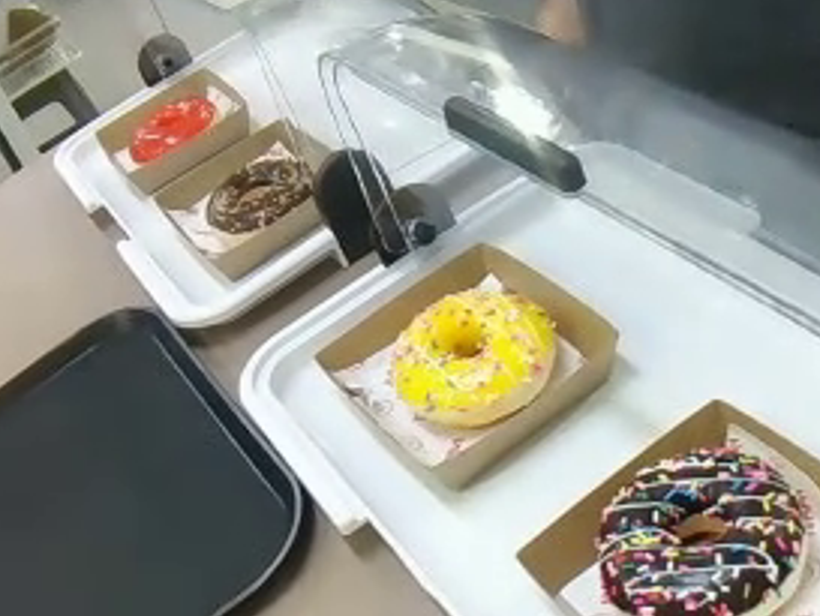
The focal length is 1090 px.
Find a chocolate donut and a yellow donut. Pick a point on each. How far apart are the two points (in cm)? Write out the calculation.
Chocolate donut: pixel (701, 539), depth: about 45.6 cm
Yellow donut: pixel (476, 353), depth: about 60.3 cm
Offset across the image: about 13.5 cm
Depth offset = 60.3 - 45.6 = 14.7 cm
Total distance = sqrt(offset across the image^2 + depth offset^2) = sqrt(13.5^2 + 14.7^2) = 20.0 cm
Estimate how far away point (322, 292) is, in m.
0.730
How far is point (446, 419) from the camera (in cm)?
57.2
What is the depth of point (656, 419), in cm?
56.3
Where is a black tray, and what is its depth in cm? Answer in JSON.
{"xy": [100, 518], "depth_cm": 63.3}
